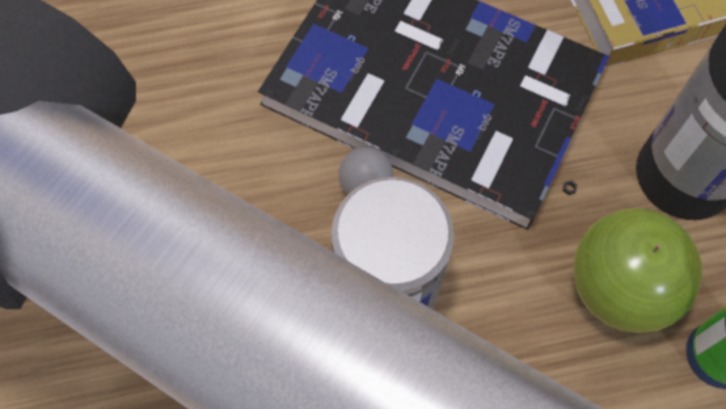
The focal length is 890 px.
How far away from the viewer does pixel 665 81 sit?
70.1 centimetres

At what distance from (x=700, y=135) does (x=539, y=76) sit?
0.150 m

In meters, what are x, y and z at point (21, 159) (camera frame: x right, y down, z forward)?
(-0.130, -0.017, 0.338)

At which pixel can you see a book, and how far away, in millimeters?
[435,84], 674 millimeters

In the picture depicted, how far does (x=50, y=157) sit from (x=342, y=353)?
137 millimetres

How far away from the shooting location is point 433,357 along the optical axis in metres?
0.292

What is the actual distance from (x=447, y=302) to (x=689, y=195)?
0.611 feet

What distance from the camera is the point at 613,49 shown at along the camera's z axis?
2.231 feet

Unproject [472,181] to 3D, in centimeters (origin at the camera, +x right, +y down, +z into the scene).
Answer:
(8.0, -1.7, 64.3)

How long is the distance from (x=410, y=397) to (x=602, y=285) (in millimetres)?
322

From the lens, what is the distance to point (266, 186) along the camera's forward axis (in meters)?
0.663

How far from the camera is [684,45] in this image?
71.4 centimetres

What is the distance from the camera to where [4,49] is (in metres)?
0.354

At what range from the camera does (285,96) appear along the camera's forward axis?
26.32 inches

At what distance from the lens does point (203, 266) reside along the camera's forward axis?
1.019 ft
